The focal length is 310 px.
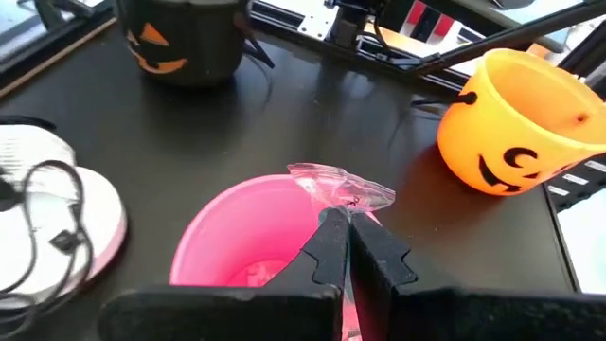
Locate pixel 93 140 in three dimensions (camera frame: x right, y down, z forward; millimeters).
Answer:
(-240, -37, 343)

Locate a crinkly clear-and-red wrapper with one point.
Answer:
(343, 186)

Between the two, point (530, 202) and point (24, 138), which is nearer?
point (24, 138)

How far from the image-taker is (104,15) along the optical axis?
1.513 ft

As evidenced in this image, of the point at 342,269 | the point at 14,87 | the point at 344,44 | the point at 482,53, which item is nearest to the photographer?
the point at 342,269

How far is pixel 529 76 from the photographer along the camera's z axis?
0.414 m

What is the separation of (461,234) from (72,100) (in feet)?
1.651

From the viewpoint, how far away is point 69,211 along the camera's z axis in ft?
0.835

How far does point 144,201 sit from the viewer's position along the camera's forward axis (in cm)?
31.4

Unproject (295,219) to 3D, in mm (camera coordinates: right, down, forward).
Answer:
(-8, 39, 260)

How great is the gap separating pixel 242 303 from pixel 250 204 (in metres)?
0.199

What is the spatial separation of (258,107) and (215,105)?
59 mm

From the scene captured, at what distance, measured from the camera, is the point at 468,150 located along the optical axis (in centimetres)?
38.3

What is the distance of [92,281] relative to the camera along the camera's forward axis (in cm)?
26.2

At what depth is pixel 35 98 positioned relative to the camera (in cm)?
35.8

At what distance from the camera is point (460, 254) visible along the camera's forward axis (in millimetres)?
361

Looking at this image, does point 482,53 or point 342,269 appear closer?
point 342,269

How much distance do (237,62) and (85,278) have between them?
310 millimetres
